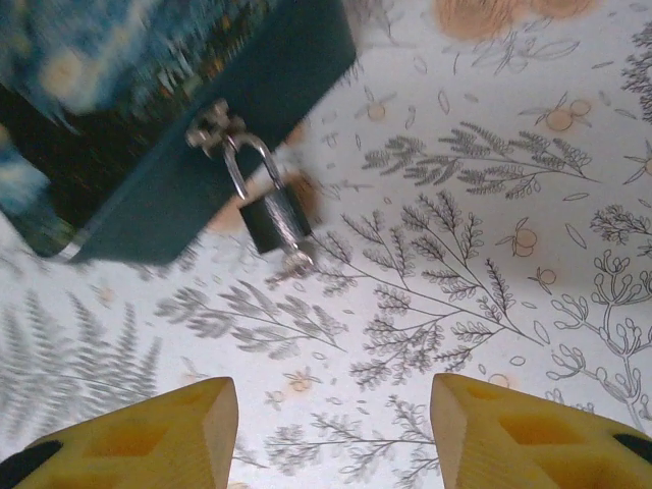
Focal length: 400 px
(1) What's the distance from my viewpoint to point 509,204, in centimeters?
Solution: 19.3 cm
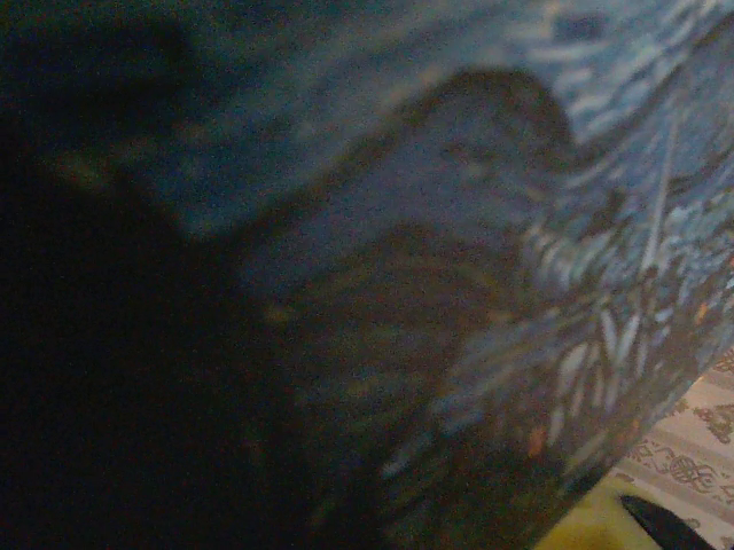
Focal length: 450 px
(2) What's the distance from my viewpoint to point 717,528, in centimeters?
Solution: 49.3 cm
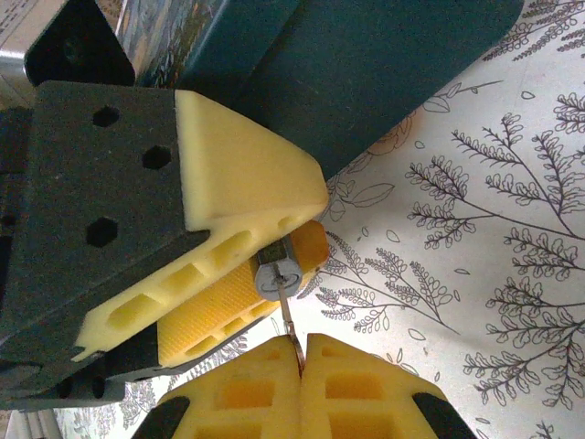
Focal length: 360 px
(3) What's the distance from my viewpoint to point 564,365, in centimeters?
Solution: 9.4 cm
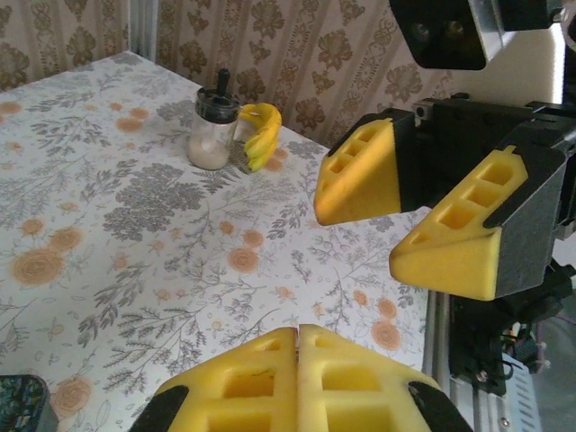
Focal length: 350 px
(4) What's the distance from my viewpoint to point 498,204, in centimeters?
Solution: 12.4 cm
